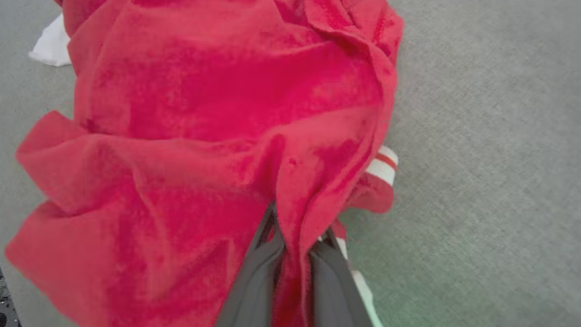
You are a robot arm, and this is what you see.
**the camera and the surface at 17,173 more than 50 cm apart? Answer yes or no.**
No

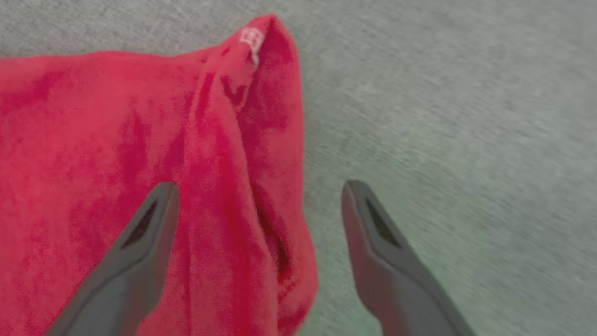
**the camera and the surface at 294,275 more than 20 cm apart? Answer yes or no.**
No

